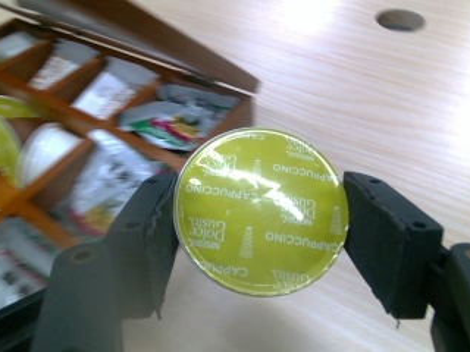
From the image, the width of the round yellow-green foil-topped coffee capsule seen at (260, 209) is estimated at 4.8 cm.
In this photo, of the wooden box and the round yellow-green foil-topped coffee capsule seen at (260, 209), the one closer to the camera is the round yellow-green foil-topped coffee capsule.
